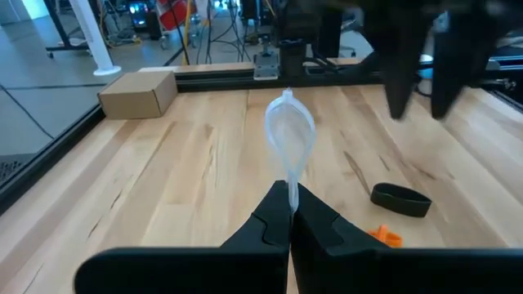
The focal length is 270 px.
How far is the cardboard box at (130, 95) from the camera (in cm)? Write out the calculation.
Real size ~ 13.9 cm
Opposite edges: (98, 97), (176, 93)
Apparent size = sqrt((176 - 98)**2 + (97 - 93)**2) = 78 px
Distance = focal length * real size / apparent size = 270 * 13.9 / 78 = 48.1 cm
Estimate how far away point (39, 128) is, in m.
2.001
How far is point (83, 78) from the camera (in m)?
2.844
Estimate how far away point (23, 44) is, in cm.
412.2
